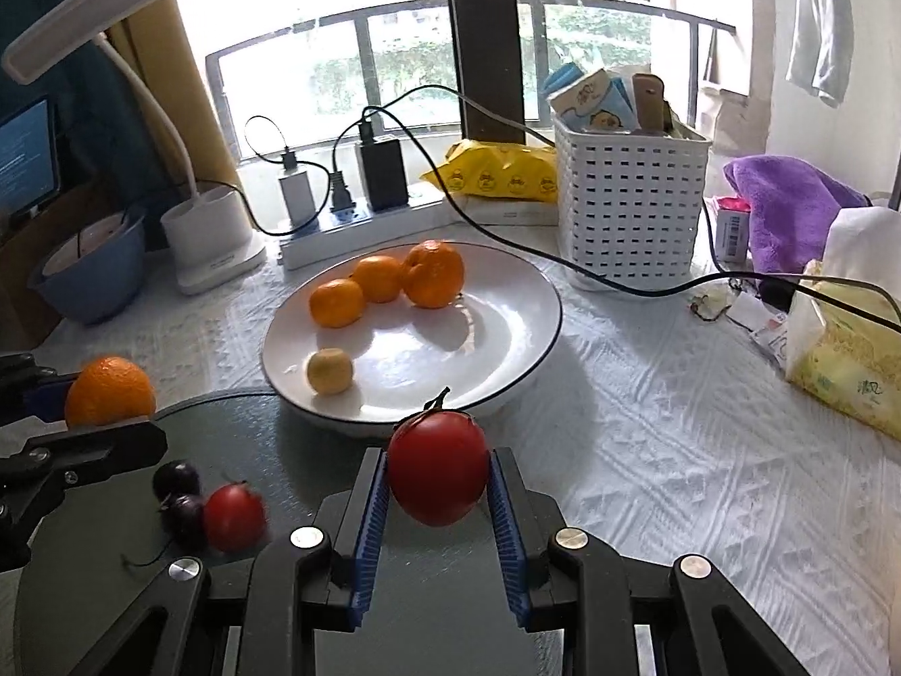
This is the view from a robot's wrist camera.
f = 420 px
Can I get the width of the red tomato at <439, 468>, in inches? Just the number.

1.2

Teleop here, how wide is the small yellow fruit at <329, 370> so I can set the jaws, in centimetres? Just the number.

2.6

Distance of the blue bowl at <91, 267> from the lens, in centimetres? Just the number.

29.2

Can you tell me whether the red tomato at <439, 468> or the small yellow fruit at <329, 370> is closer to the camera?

red tomato

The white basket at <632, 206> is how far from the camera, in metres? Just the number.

0.235

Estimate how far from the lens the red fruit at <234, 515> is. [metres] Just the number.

0.152

